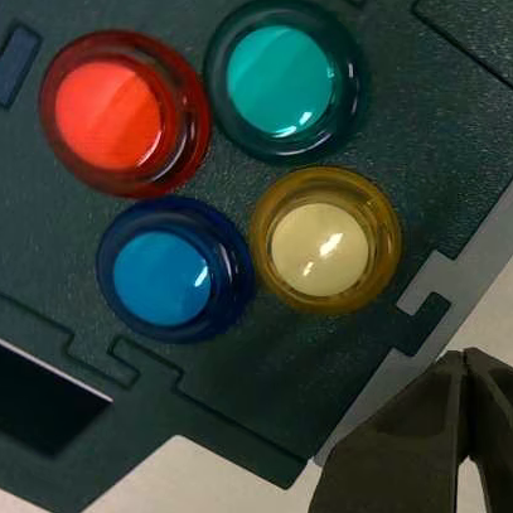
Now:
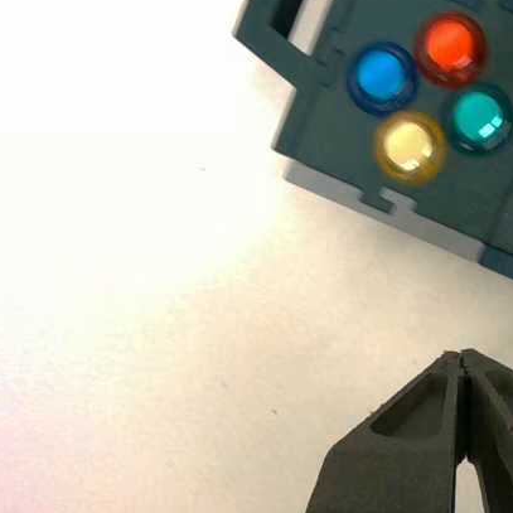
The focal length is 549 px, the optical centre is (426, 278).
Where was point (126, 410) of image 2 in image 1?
out of view
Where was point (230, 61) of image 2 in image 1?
out of view
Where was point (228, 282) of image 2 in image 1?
out of view
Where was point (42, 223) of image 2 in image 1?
out of view
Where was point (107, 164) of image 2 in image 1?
out of view
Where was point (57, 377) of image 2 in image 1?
out of view
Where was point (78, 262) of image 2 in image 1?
out of view
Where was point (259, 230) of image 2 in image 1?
out of view
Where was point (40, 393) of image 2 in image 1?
out of view
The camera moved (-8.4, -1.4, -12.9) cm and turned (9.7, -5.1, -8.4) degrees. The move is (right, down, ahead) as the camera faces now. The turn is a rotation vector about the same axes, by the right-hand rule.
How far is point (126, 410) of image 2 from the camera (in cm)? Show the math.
Match in image 1: out of view, so can't triangulate
Estimated depth ≈ 36.7 cm
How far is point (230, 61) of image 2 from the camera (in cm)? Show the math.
Match in image 1: out of view, so can't triangulate
Estimated depth ≈ 33.9 cm
